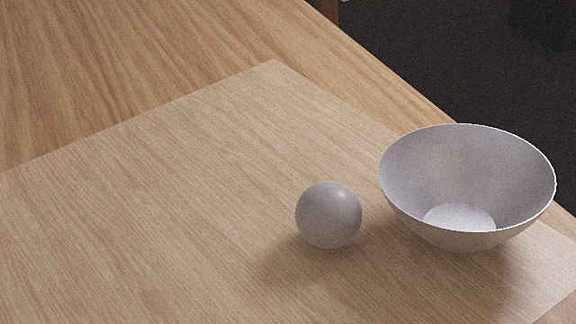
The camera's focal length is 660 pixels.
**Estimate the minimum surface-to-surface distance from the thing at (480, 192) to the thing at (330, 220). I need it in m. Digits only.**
0.022

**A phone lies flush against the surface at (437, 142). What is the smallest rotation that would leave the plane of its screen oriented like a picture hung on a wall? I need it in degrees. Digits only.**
26

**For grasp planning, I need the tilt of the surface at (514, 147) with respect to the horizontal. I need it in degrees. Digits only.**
70

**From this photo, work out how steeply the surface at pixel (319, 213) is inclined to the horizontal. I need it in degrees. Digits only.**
48

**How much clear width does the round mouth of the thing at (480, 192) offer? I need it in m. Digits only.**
0.137

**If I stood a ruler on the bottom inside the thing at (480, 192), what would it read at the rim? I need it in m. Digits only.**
0.059

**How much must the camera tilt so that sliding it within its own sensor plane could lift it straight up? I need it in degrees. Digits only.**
37

